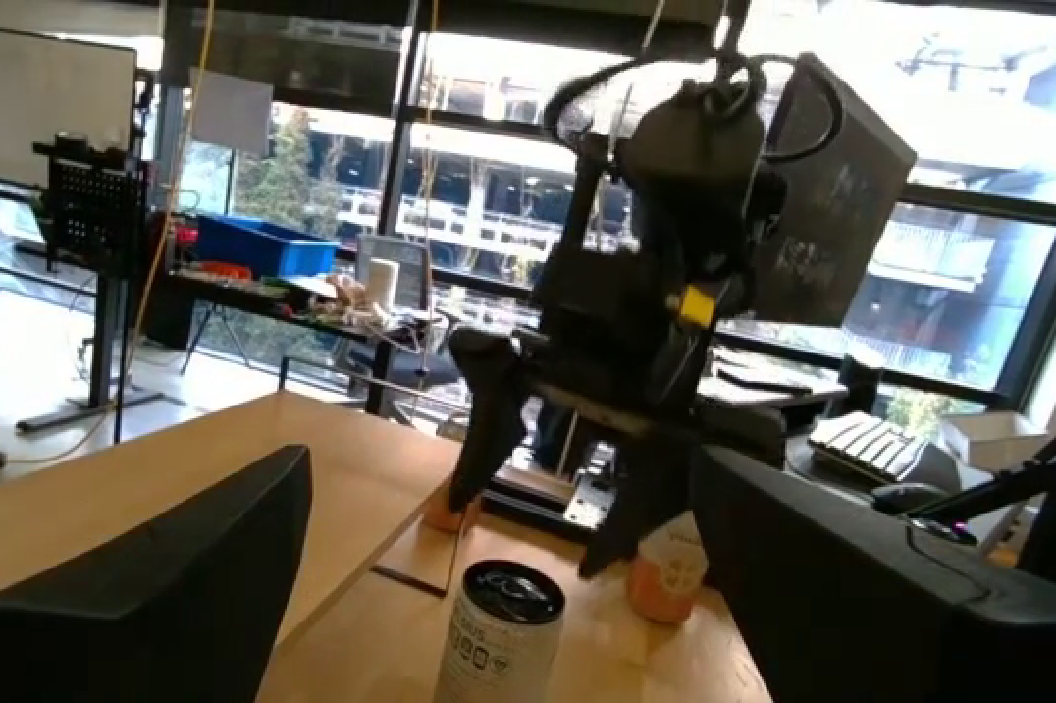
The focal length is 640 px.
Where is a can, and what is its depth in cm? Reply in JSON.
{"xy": [501, 647], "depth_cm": 30.0}
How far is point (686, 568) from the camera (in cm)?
58.5
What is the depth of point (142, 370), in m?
3.532
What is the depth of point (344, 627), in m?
0.509
